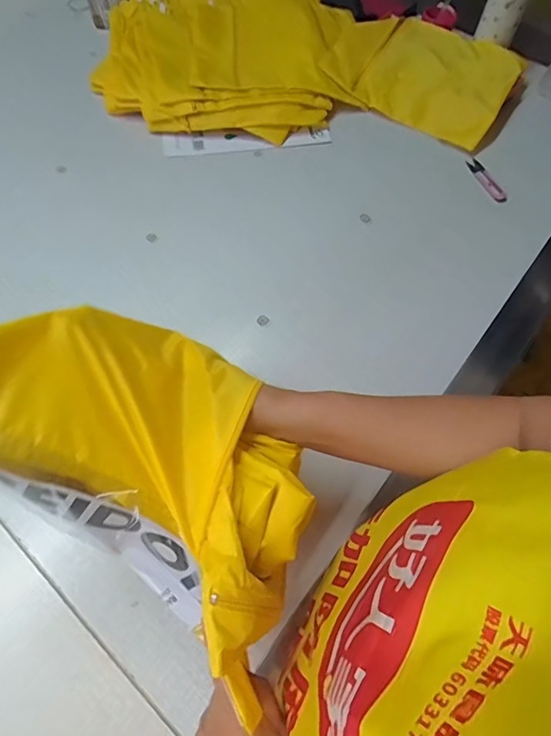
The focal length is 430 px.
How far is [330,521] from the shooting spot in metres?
0.486

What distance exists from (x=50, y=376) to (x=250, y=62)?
739mm

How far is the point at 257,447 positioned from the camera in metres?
0.368

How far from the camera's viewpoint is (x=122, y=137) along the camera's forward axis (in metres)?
0.706

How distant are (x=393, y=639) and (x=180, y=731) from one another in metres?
0.288

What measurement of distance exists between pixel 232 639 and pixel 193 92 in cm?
76.1

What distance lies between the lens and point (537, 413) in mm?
331

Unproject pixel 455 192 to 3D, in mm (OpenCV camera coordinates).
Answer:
(299, -292, 690)

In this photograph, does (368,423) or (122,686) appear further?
(122,686)

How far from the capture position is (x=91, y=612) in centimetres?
44.7

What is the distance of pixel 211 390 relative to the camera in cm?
36.7

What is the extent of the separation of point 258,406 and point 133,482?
0.359 ft

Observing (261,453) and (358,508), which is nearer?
(261,453)

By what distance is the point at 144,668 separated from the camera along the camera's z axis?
431mm

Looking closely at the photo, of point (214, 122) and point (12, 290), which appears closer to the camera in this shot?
point (12, 290)

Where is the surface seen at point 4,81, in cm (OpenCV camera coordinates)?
(-52.9, -56.0, 79.7)

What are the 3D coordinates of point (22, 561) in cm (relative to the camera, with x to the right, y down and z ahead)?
(-25.5, 19.1, 46.3)

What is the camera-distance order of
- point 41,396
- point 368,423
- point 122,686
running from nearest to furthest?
1. point 41,396
2. point 368,423
3. point 122,686

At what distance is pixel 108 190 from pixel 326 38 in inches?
20.76

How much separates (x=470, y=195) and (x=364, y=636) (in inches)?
26.17

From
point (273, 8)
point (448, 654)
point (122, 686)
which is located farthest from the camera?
point (273, 8)

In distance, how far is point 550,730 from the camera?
6.17 inches

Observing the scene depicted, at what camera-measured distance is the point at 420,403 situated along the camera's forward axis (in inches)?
14.30
